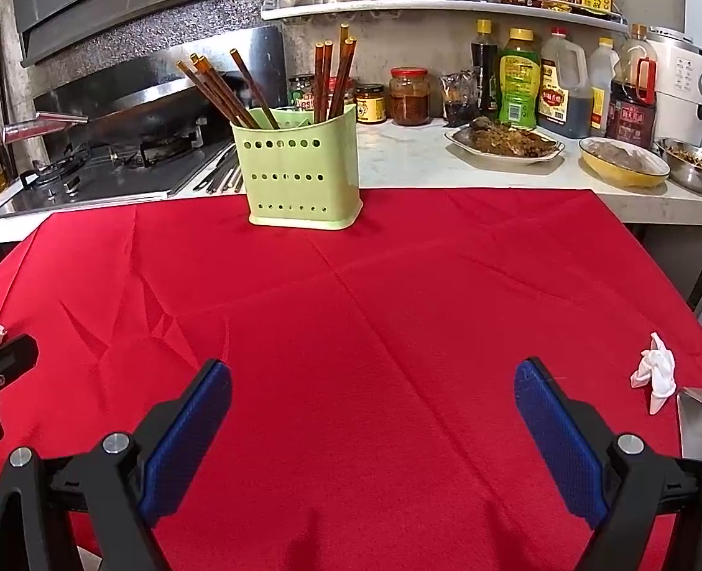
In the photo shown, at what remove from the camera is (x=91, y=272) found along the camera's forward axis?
1.410 ft

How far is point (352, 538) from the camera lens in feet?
0.622

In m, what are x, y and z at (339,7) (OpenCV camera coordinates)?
(-0.031, -0.550, 0.618)

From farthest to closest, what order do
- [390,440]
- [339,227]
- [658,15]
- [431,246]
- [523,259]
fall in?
[658,15] → [339,227] → [431,246] → [523,259] → [390,440]

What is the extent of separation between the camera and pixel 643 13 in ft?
1.892

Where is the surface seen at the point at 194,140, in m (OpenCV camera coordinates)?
(-0.351, -0.314, 0.759)

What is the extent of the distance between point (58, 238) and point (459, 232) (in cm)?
63.9

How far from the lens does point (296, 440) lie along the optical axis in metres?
0.246

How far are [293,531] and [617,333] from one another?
12.02 inches

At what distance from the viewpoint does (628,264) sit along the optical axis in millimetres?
352

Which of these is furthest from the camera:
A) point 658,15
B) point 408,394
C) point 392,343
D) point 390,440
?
point 658,15

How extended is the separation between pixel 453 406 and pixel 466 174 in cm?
42.5

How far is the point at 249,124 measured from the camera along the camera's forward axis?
1.308ft

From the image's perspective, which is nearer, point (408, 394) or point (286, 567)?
point (286, 567)

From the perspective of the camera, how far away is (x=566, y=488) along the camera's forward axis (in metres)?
0.071

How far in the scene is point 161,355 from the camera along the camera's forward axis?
0.314 meters

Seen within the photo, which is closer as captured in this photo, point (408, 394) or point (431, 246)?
point (408, 394)

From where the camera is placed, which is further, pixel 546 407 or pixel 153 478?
pixel 546 407

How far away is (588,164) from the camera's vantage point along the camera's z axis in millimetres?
558

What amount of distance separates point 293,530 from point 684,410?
0.979ft

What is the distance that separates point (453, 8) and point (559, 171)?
1.283ft

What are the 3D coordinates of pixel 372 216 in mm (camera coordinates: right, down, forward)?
(26, -87, 477)

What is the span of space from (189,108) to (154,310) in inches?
19.85
